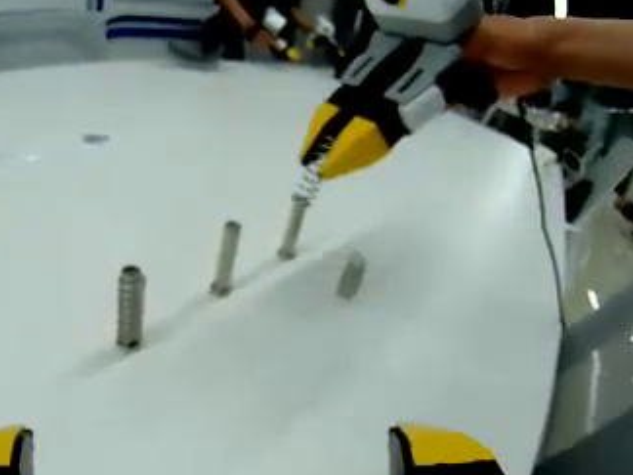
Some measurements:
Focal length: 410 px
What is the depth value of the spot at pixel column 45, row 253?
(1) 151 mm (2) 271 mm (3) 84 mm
2
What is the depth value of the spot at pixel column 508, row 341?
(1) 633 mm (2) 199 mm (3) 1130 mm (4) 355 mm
4
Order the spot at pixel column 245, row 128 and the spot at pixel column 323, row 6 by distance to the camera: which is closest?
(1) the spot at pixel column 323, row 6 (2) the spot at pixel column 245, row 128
2
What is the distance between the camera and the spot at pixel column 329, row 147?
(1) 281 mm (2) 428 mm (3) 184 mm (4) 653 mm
1
